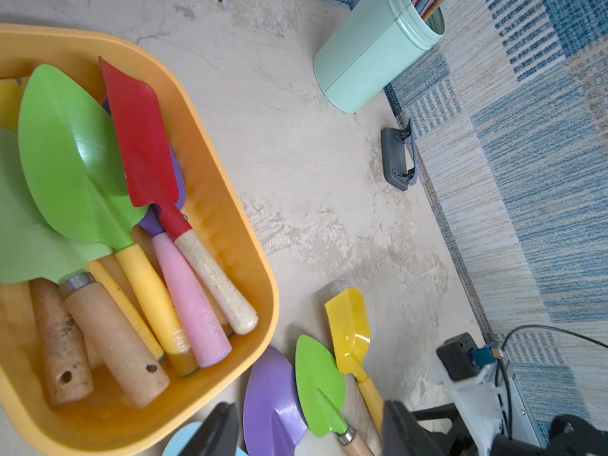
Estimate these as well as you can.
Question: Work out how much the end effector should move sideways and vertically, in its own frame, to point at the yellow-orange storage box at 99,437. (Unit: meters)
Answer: The sideways and vertical offset from the gripper's axis to the yellow-orange storage box at 99,437 is 0.122 meters to the left and 0.077 meters down.

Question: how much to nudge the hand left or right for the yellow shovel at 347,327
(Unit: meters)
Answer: Measured left/right from the fingertips, the yellow shovel at 347,327 sits 0.042 meters to the right.

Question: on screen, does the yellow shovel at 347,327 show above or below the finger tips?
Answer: The yellow shovel at 347,327 appears above the finger tips in the picture.

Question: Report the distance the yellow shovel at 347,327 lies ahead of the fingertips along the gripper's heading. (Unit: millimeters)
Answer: Looking down the gripper's axis, the fingertips are behind the yellow shovel at 347,327 by 201 millimeters.

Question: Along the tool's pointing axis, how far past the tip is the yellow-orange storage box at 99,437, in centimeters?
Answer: The yellow-orange storage box at 99,437 lies ahead of the gripper tips, along the gripper axis, by 4.2 centimeters.

